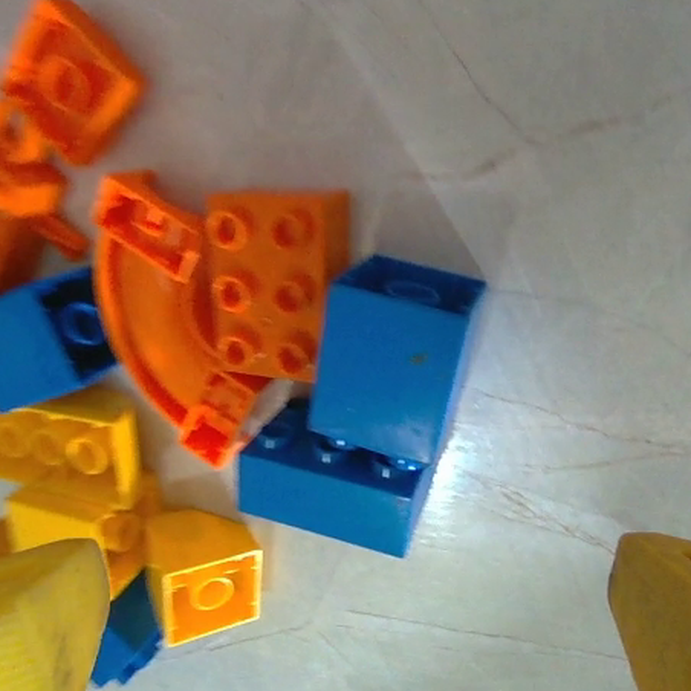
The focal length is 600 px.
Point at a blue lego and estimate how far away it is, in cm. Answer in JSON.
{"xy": [37, 347], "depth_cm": 16.9}
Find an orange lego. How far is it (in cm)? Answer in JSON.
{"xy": [278, 245], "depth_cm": 14.3}
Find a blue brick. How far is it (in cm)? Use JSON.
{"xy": [343, 493], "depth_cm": 15.2}
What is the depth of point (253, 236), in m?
0.147
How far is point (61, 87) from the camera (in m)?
0.162
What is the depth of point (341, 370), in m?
0.140
